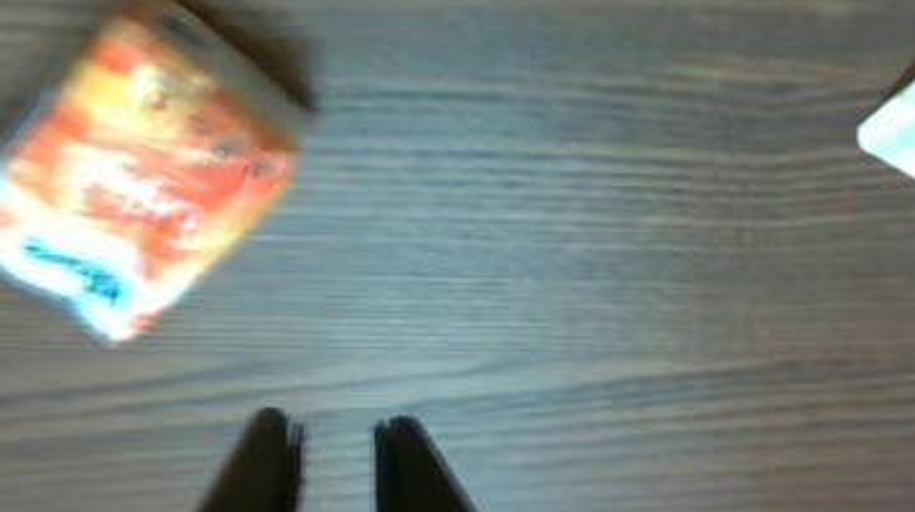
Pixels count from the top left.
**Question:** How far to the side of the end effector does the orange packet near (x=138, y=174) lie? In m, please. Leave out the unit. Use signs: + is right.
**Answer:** -0.048

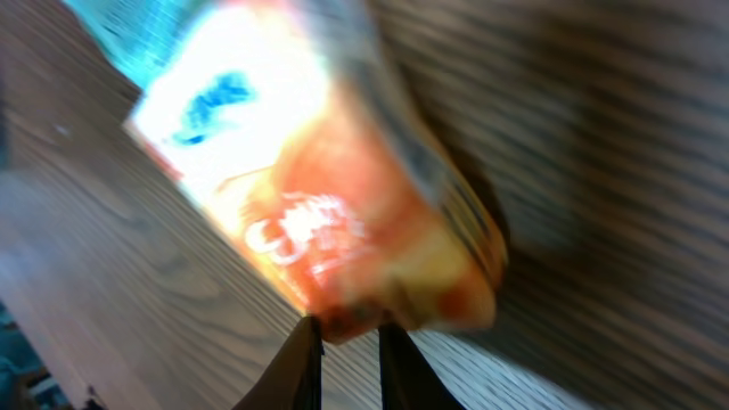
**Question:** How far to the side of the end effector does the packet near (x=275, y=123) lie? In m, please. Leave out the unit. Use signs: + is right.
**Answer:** -0.017

